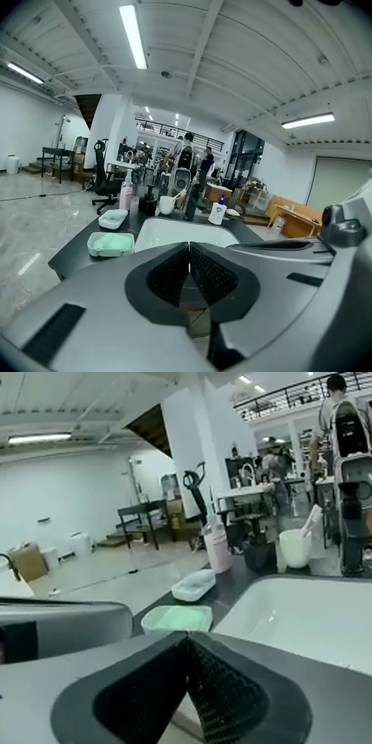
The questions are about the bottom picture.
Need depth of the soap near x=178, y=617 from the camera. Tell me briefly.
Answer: Depth: 1.3 feet.
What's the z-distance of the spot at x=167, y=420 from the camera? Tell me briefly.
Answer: Somewhere near 10.7 feet.
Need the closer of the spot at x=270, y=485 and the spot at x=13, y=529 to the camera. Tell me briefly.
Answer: The spot at x=270, y=485.
